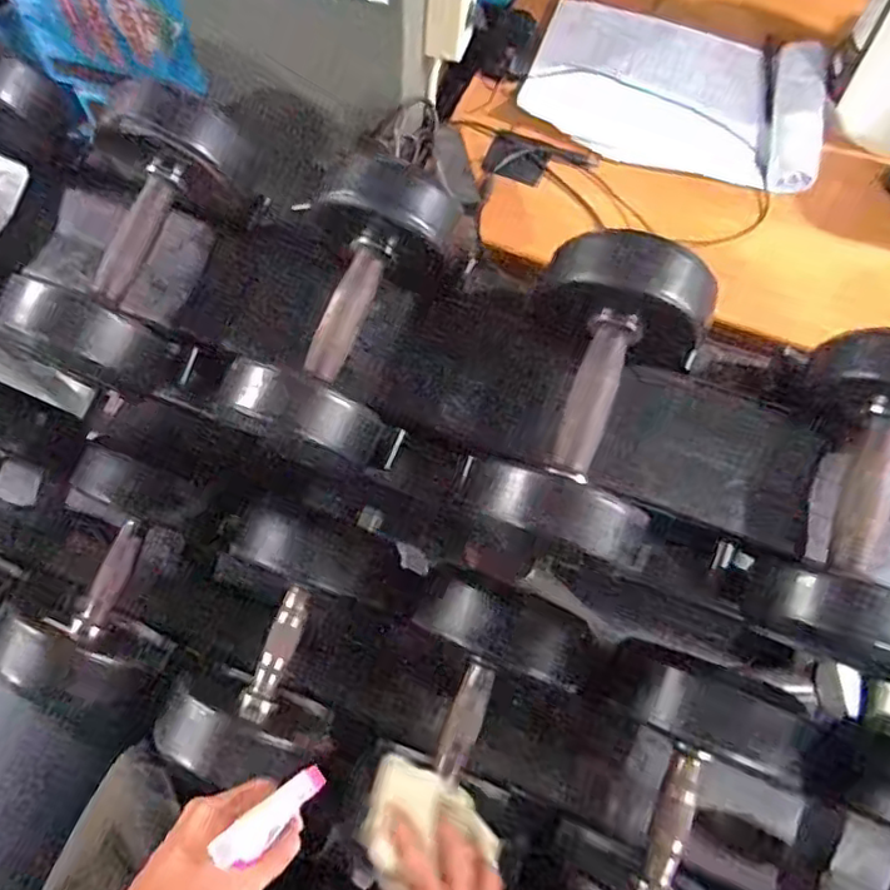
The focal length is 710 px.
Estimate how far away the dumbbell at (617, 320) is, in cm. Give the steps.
Opposite edges: (615, 230), (510, 568)
Real span: about 27.6 cm
Span in the image = sqrt((615 - 510)^2 + (568 - 230)^2) = 354 px
Distance from the camera = focal length * real span / span in the image = 710 * 27.6 / 354 = 55.4 cm
